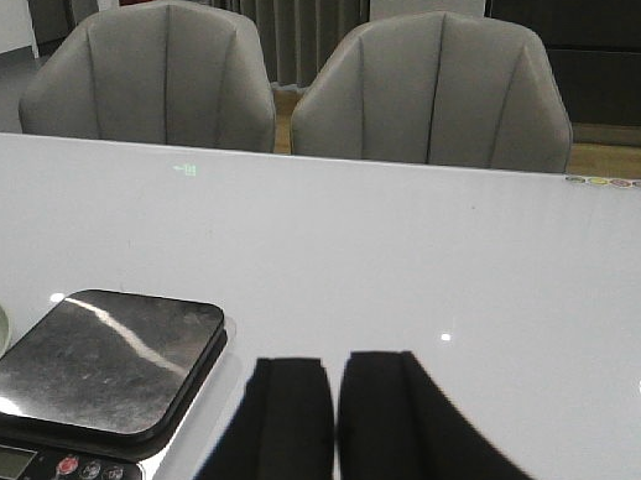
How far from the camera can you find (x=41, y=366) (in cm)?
42.0

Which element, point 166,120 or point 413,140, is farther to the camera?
point 166,120

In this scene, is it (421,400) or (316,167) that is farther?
(316,167)

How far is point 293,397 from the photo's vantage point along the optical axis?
0.320 feet

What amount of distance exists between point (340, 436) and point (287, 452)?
0.034 feet

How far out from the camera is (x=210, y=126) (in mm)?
1182

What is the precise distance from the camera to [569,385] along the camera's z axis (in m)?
0.460

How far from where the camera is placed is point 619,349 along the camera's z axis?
0.499m

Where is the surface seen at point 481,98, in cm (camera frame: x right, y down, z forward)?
(28.4, -25.0, 107.5)

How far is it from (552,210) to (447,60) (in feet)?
1.560

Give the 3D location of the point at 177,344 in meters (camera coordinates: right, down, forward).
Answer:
(-0.103, 0.075, 0.441)

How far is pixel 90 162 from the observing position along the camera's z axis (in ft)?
2.857

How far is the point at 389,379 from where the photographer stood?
0.106 metres

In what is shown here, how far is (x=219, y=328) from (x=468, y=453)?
0.394 metres

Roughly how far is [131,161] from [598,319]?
0.642 meters

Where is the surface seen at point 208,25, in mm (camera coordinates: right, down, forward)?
(-214, -410, 1166)

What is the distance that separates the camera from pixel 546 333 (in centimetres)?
51.8

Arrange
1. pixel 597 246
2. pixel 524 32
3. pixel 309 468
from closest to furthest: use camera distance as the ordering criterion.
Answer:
pixel 309 468, pixel 597 246, pixel 524 32

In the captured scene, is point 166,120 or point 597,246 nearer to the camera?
point 597,246

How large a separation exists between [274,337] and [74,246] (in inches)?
10.75

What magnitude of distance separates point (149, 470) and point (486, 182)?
588 mm

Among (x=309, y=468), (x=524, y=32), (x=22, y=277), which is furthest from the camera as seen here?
(x=524, y=32)

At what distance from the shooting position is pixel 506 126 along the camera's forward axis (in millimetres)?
1046
